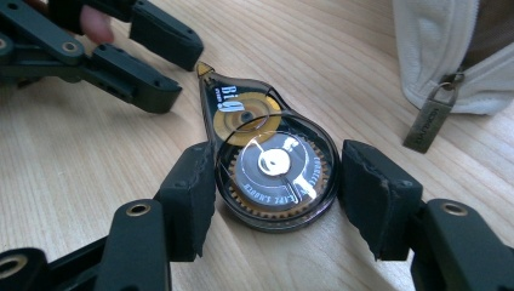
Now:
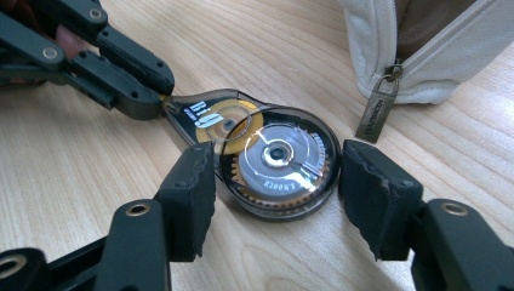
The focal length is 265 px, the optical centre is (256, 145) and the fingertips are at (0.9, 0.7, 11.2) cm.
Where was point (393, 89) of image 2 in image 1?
[451, 97]
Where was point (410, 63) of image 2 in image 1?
[474, 72]
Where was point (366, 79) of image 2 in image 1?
[418, 86]
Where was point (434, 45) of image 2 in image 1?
[508, 54]
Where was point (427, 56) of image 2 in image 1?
[495, 65]
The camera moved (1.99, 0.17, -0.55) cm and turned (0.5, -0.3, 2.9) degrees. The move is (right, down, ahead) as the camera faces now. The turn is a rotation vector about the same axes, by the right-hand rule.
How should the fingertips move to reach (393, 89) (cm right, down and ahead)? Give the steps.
Match in image 1: (451, 97)
Lens distortion: small
Without the rotation = (451, 97) rotated by (-0.5, 0.3, -2.9) degrees = (450, 89)
Parallax in x = 450 - 393 = 57 px
Pixels from centre = 450 - 256 = 194 px
Depth = (focal length * move right - pixels from centre * move ahead) / parallax = (265 * 1.99 - 194 * (-0.55)) / 57 = (527.35 - (-106.7)) / 57 = 634.05 / 57 = 11.1 cm
Right of the camera = (x - centre x) * depth / focal length = (393 - 256) * 11.1 / 265 = 5.7 cm
Down from the camera = (y - centre y) * depth / focal length = (89 - 145) * 11.1 / 265 = -2.3 cm
From the fingertips = (right, down, depth) - fingertips = (5.7, -2.3, 11.1) - (0.9, 0.7, 11.2) = (4.8, -3.0, -0.1) cm
Is that point where the fingertips would close? no
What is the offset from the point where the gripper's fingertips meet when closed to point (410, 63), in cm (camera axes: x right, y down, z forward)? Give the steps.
Match in image 1: (474, 72)
Lens distortion: small
Without the rotation = (474, 72) rotated by (-0.5, 0.3, -2.9) degrees = (472, 63)
Parallax in x = 472 - 410 = 62 px
Pixels from centre = 472 - 256 = 216 px
Depth = (focal length * move right - pixels from centre * move ahead) / parallax = (265 * 1.99 - 216 * (-0.55)) / 62 = (527.35 - (-118.8)) / 62 = 646.15 / 62 = 10.4 cm
Right of the camera = (x - centre x) * depth / focal length = (410 - 256) * 10.4 / 265 = 6.0 cm
Down from the camera = (y - centre y) * depth / focal length = (63 - 145) * 10.4 / 265 = -3.2 cm
From the fingertips = (right, down, depth) - fingertips = (6.0, -3.2, 10.4) - (0.9, 0.7, 11.2) = (5.1, -3.9, -0.8) cm
Is that point where the fingertips would close? no
